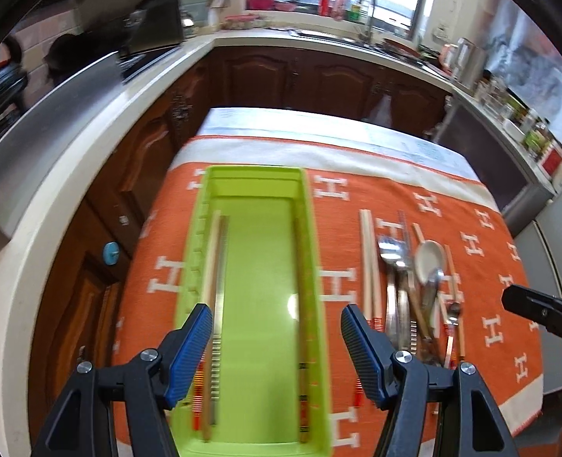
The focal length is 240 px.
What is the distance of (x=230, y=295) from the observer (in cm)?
22.6

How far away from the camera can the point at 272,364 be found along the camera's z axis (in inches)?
7.50

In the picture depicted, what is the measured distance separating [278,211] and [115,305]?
1.017ft

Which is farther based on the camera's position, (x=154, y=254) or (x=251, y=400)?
(x=154, y=254)

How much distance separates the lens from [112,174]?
301 mm

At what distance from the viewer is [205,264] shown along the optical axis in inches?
9.31

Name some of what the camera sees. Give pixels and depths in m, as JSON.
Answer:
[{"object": "tray", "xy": [315, 256], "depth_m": 0.211}]

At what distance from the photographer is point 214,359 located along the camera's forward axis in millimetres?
184

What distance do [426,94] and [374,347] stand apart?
3.955ft

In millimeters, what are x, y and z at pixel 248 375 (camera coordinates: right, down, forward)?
(-29, 130, 182)

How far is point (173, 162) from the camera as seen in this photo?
0.36m

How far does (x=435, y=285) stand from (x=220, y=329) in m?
0.24

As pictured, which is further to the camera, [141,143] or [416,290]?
[141,143]

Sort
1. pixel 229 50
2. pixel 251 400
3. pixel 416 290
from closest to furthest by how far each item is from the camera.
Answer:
1. pixel 251 400
2. pixel 416 290
3. pixel 229 50

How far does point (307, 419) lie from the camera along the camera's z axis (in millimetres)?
156

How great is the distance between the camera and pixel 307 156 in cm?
37.0

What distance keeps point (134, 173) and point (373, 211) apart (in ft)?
1.37

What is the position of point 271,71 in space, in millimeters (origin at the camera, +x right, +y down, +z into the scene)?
(-32, -640, 814)
